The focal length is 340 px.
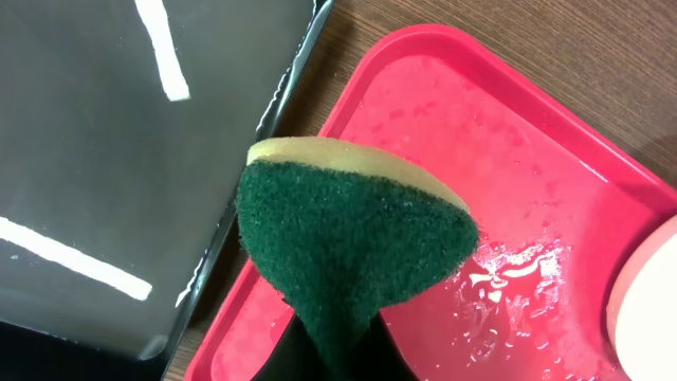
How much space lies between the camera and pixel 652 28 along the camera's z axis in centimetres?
22.7

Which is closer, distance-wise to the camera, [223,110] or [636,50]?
[223,110]

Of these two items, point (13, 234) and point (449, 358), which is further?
point (449, 358)

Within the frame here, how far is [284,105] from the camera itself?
19.6cm

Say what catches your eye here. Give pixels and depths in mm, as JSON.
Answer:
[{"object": "black tray", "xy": [106, 159], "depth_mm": 194}, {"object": "sponge", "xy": [349, 243], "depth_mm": 70}]

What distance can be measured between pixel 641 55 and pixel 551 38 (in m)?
0.069

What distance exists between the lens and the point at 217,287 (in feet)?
0.723

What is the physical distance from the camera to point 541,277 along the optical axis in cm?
25.2

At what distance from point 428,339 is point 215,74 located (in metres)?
0.228

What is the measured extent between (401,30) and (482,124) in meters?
0.081

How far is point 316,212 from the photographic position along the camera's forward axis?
69 millimetres

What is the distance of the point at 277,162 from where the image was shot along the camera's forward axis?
7.1 centimetres

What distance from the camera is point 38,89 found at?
182 mm

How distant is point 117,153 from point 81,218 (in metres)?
0.045

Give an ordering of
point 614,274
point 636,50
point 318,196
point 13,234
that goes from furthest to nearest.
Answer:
point 614,274 → point 636,50 → point 13,234 → point 318,196

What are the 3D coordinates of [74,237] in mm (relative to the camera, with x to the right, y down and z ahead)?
(-156, 27, 200)

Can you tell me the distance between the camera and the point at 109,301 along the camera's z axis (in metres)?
0.211

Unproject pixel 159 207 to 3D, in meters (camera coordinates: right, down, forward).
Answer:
(-0.108, 0.010, 0.203)
